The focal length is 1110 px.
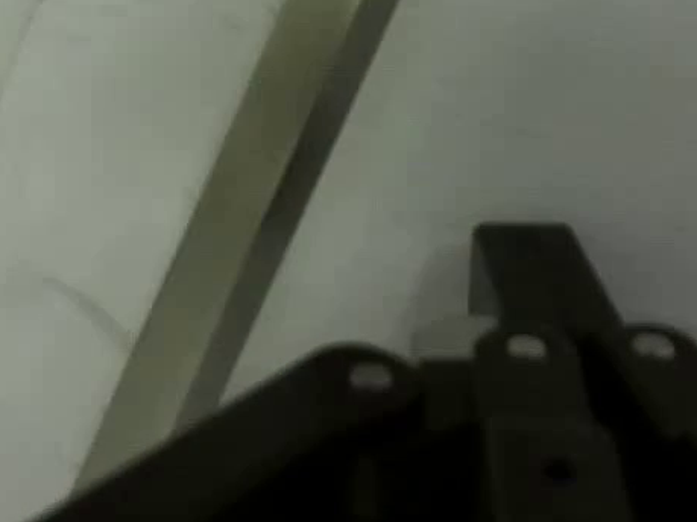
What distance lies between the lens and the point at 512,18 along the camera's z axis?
176mm

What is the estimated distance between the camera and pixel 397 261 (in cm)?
18.6

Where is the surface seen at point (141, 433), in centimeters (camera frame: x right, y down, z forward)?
(-3.3, 2.7, 17.8)

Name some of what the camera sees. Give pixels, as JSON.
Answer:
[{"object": "long metal handle", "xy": [310, 37]}]

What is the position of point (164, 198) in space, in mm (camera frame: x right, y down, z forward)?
(-32, -11, 195)

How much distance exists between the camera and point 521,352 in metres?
0.127

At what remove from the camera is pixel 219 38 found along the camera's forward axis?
0.620 ft

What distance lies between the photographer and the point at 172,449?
0.108 metres

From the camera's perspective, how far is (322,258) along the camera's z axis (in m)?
0.190

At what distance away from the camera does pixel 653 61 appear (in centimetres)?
16.9

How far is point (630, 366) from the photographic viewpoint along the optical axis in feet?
0.413
